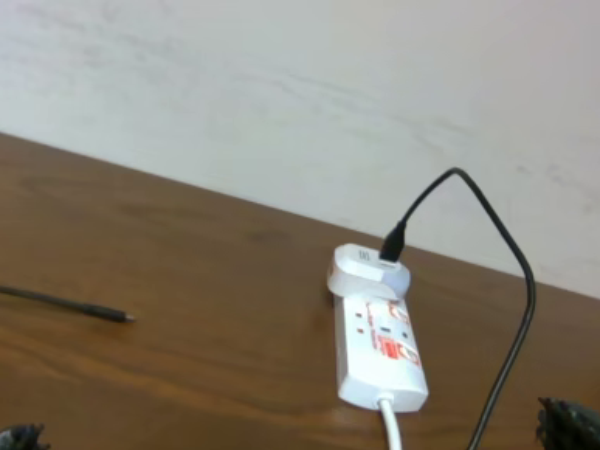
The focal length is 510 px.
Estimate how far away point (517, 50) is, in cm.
52.5
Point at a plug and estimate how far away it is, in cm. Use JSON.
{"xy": [363, 273], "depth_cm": 43.2}
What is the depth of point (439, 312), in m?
0.510
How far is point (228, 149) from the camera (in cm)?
58.6
